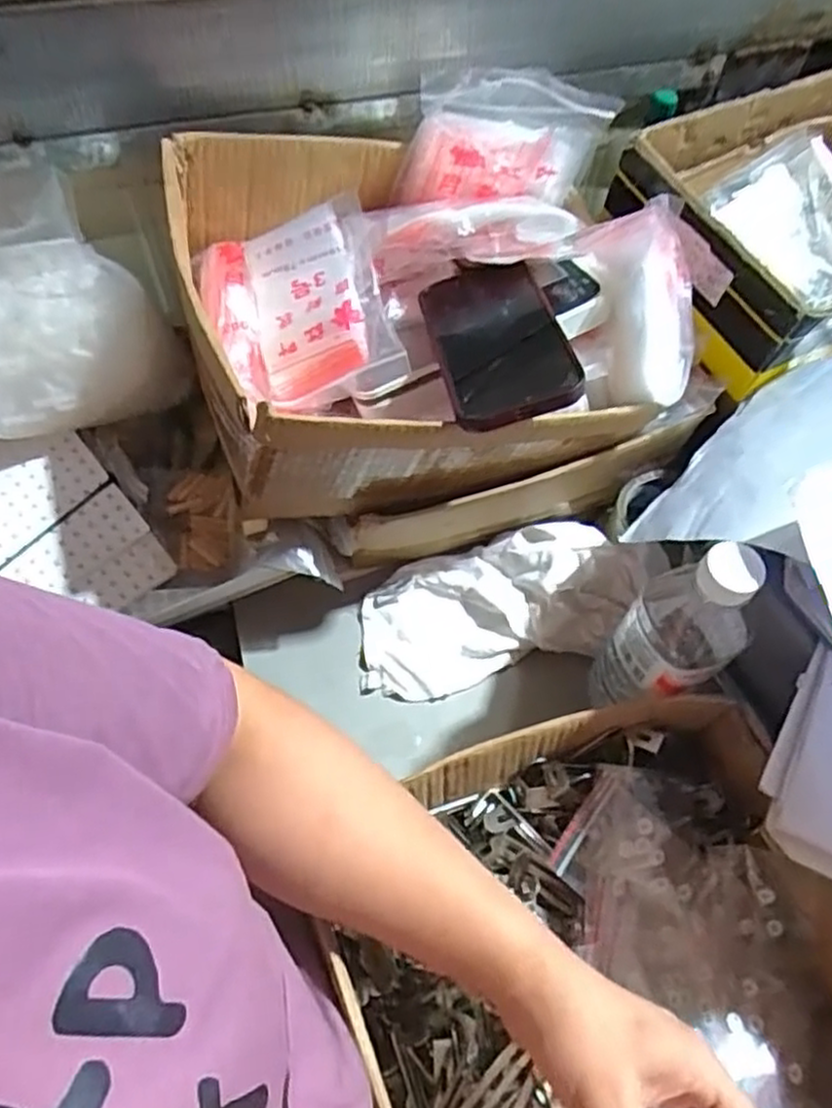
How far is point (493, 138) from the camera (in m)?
0.54
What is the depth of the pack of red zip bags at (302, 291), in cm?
53.7
